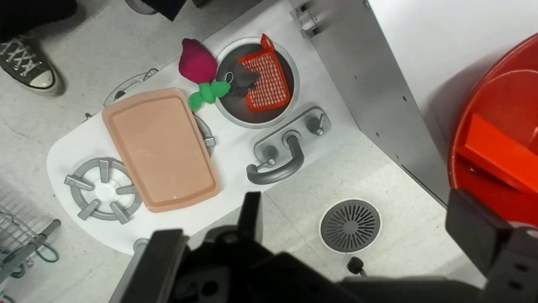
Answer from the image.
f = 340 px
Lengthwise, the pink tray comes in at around 0.225 m.
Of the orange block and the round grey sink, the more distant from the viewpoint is the round grey sink.
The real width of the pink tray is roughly 0.149 m.
